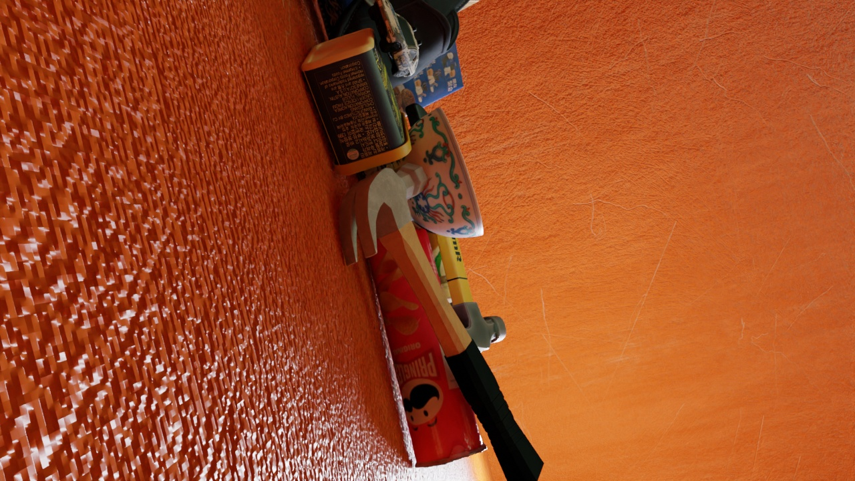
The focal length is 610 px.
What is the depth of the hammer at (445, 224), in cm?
76.0
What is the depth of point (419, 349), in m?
0.588
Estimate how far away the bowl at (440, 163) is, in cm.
66.0
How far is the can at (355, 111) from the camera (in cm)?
60.0
